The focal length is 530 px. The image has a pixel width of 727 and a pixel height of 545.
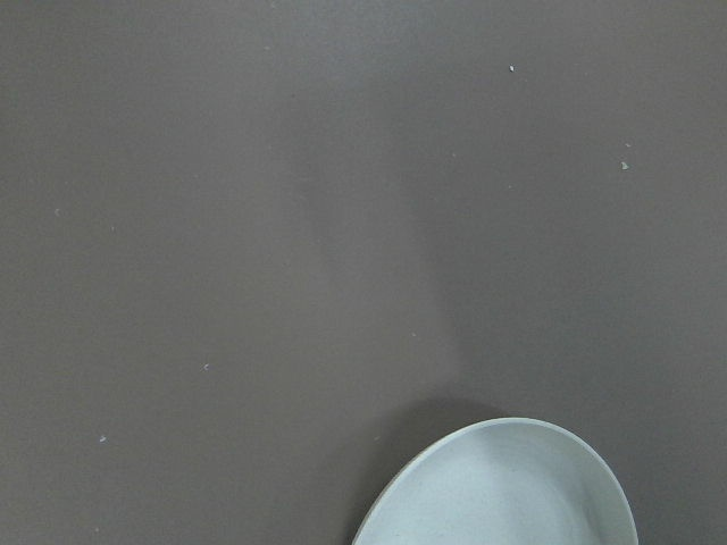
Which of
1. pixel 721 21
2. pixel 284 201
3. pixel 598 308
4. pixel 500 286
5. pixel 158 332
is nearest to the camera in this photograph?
pixel 158 332

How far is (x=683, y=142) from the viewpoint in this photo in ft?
1.290

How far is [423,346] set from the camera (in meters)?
0.305

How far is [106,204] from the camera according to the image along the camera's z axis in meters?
0.246

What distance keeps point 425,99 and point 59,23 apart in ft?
0.624

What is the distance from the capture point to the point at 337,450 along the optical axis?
0.927 ft

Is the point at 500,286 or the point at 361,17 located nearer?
the point at 361,17

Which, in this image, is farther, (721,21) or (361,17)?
(721,21)

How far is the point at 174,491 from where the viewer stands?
0.825 feet

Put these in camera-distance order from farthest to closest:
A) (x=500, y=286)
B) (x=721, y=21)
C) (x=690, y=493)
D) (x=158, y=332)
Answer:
(x=721, y=21) → (x=690, y=493) → (x=500, y=286) → (x=158, y=332)

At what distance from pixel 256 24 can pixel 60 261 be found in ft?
0.504

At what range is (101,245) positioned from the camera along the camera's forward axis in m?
0.244

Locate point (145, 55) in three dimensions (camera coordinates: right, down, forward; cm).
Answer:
(-10.5, -10.7, 25.5)

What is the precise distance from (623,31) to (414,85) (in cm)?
18.0

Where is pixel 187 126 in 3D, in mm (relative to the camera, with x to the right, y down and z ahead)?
(-87, -74, 261)

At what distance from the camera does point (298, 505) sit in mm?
273

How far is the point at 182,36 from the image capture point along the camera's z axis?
0.262 m

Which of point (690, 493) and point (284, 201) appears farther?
point (690, 493)

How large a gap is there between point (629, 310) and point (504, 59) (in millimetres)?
190

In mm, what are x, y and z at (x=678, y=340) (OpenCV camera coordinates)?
(228, 47, 382)

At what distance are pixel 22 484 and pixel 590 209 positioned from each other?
35.4 cm

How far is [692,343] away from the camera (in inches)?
15.27

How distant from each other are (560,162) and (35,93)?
0.299 metres
